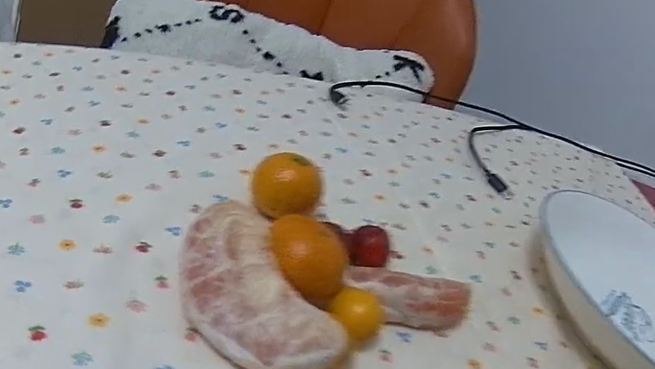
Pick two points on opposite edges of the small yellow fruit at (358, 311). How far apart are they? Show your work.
Physical size ≈ 2.4 cm
Edges: (339, 290), (376, 332)
Apparent size = √((376 - 339)² + (332 - 290)²) = 56 px
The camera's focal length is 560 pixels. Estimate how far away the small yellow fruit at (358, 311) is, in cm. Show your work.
Depth = focal length × physical size / apparent size = 560 × 2.4 / 56 = 24.0 cm
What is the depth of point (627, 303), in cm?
34.5
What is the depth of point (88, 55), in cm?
39.5
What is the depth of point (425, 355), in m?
0.255
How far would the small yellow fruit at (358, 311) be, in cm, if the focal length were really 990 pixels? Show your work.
Depth = focal length × physical size / apparent size = 990 × 2.4 / 56 = 42.4 cm
